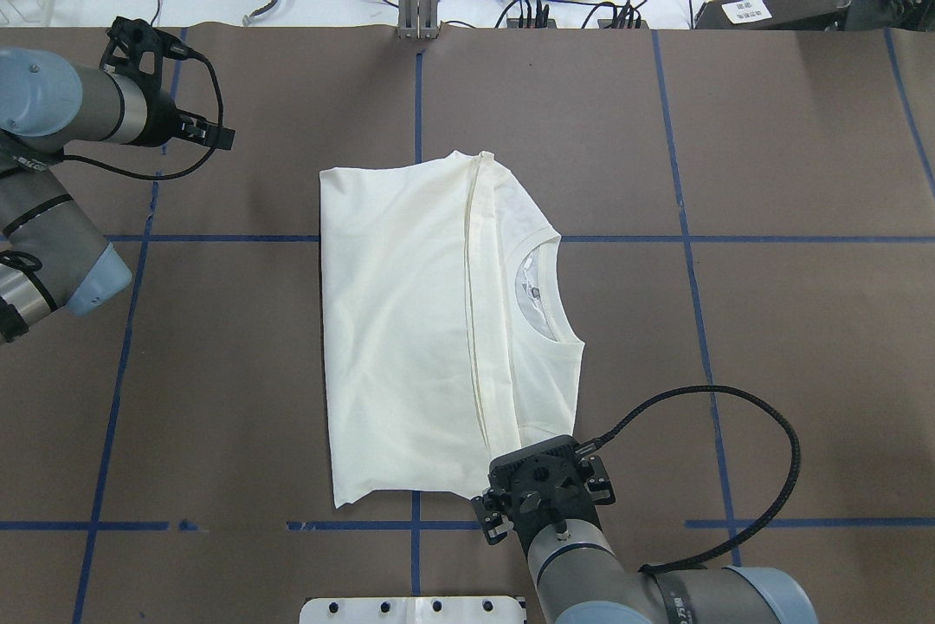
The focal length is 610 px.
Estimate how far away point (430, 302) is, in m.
0.853
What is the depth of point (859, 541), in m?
0.757
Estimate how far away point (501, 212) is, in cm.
90.8
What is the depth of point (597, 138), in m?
0.970
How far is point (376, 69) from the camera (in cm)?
101.3
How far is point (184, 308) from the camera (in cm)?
85.6
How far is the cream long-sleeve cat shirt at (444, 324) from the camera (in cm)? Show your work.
Opposite edges: (324, 338), (565, 309)
Physical span ≈ 34.0 cm
Apparent span = sqrt((565 - 324)^2 + (338 - 309)^2) = 243 px
Distance = focal length * physical span / apparent span = 610 * 34.0 / 243 = 85.3 cm
